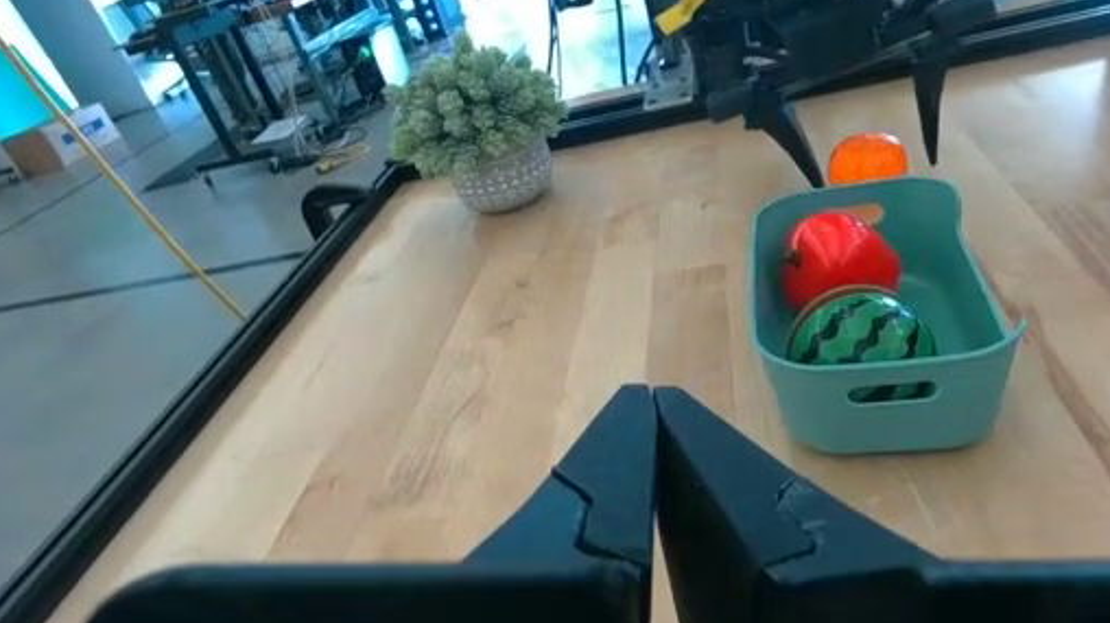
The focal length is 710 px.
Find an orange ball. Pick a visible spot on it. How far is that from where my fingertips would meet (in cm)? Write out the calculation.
Where the fingertips would meet: pixel (656, 423), depth ≈ 11.0 cm
Orange ball: pixel (870, 154), depth ≈ 46.9 cm
Forward = object depth − fingertip depth = 46.9 − 11.0 = 35.9 cm
Right of the fingertips ≈ 17.6 cm
Down from the fingertips ≈ -11.6 cm
Straight-line distance = √(forward² + right² + down²) = √(35.9² + 17.6² + (-11.6)²) = 41.6 cm
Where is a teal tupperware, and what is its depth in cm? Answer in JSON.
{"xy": [947, 420], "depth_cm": 28.7}
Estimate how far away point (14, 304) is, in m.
3.306
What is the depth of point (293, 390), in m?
0.477
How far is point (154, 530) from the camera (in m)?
0.389
